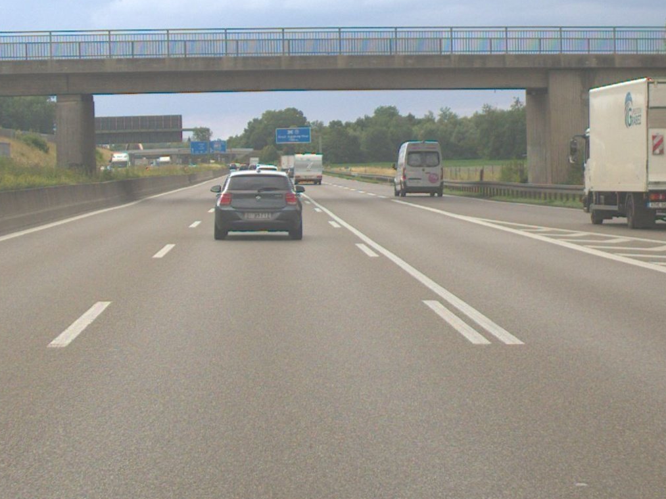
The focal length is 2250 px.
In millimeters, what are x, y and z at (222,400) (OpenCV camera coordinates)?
(-714, 966, 14555)

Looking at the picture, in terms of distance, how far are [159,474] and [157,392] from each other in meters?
3.99

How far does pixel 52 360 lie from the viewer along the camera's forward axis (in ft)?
57.6

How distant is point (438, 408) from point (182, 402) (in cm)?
165

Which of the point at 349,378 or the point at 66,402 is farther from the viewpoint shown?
the point at 349,378

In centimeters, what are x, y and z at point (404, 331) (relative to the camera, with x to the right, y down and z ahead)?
(64, 73, 2037)

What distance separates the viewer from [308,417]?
1359cm

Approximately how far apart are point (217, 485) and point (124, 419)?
2773mm

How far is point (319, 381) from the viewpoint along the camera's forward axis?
51.5ft

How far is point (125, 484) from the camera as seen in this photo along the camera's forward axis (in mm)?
10700

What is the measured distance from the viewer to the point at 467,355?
18.0 m

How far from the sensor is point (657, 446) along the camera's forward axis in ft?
40.2

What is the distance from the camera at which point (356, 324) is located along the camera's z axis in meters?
21.3

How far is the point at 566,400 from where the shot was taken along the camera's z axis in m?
14.6

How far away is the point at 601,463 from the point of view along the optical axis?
11.5 meters

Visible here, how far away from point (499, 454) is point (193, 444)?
1.66m

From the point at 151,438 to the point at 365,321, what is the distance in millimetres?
9321

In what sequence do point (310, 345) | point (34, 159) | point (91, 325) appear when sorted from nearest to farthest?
point (310, 345) → point (91, 325) → point (34, 159)

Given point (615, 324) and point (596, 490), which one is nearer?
point (596, 490)

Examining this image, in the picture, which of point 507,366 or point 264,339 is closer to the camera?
point 507,366

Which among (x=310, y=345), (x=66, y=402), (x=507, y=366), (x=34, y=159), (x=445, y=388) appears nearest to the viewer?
(x=66, y=402)

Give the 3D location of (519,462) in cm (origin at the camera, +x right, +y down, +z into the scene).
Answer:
(95, 108, 1157)

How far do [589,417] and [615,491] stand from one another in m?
3.09
